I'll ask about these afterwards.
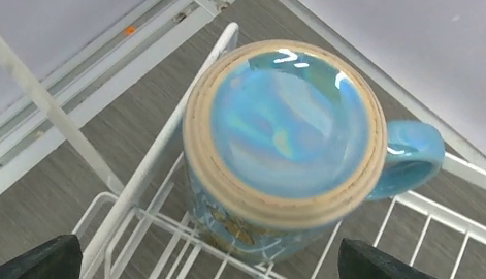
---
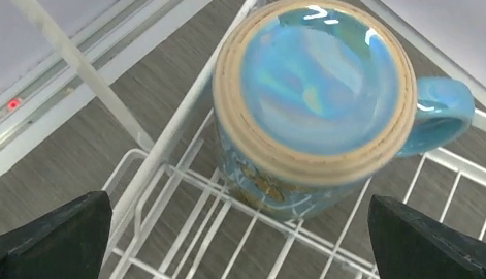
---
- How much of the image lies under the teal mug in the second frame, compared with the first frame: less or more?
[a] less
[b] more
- b
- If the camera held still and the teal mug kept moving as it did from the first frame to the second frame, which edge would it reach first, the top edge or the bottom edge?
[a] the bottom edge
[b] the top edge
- b
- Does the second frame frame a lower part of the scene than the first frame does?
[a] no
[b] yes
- b
